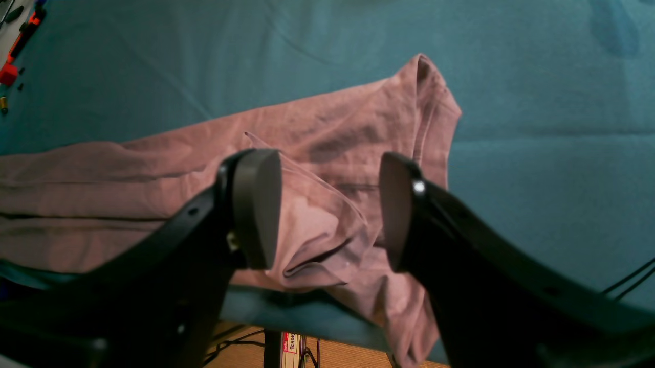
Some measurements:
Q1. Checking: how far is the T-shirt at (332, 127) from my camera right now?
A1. Around 23.4 cm.

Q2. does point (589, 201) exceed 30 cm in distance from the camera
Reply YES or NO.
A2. NO.

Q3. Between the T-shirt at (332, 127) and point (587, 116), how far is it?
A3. I'd say 19.0 cm.

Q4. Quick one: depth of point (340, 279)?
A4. It's about 19.7 cm away.

